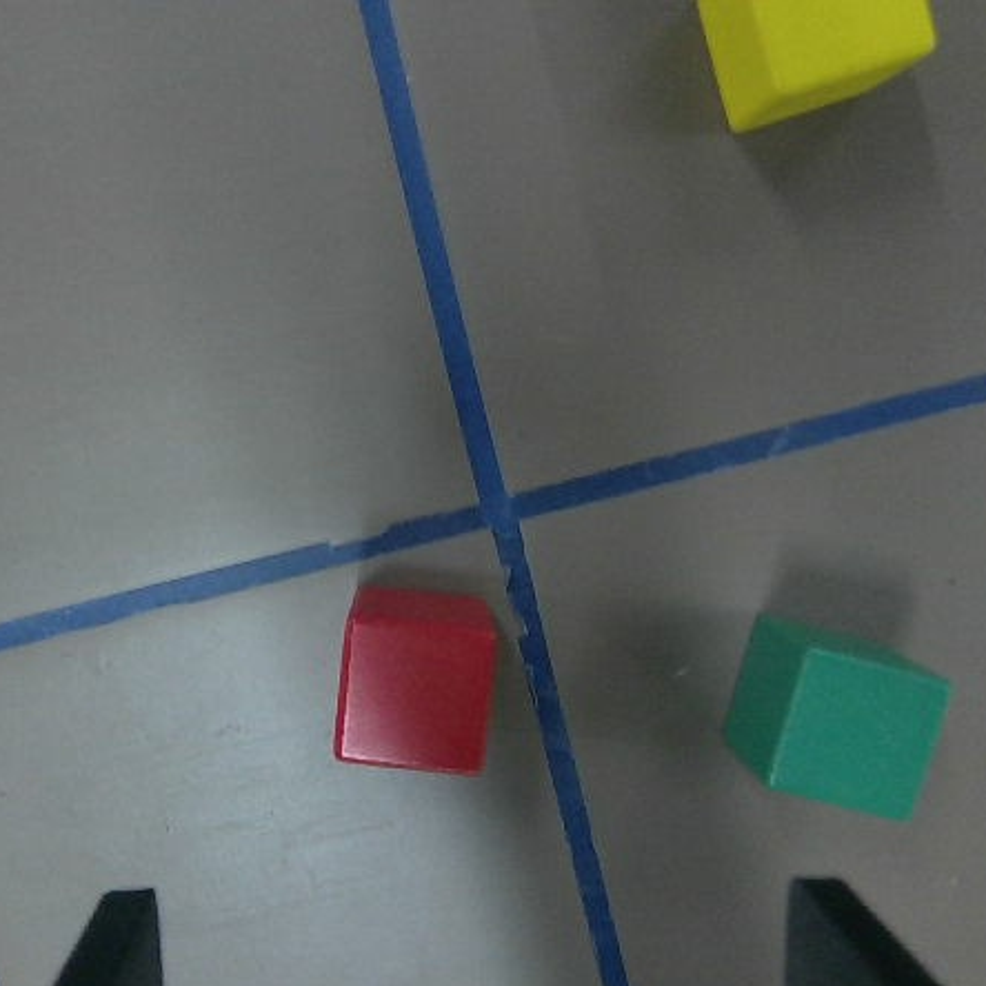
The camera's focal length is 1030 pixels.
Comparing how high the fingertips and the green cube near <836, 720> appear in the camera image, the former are lower.
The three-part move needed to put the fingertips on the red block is 0.1 inches left, 0.2 inches up and 6.4 inches forward.
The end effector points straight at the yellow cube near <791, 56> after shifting 4.3 inches right and 7.3 inches up.
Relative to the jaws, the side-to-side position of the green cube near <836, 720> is 5.2 inches right.
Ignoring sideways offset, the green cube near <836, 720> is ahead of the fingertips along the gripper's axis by 6.6 inches.
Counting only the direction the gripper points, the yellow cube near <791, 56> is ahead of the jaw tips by 6.4 inches.
